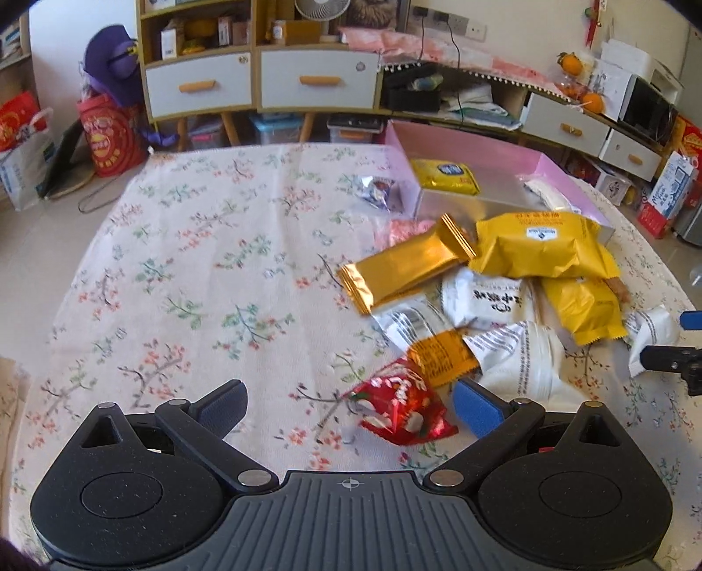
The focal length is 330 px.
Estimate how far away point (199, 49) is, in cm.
73.0
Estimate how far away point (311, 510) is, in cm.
5.1
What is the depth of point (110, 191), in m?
0.893
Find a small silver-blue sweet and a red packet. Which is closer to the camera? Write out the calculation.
Small silver-blue sweet: at (377, 193), depth ~ 31.0 cm
Red packet: at (399, 410), depth ~ 15.3 cm
Comparison: 15.3 < 31.0
Answer: red packet
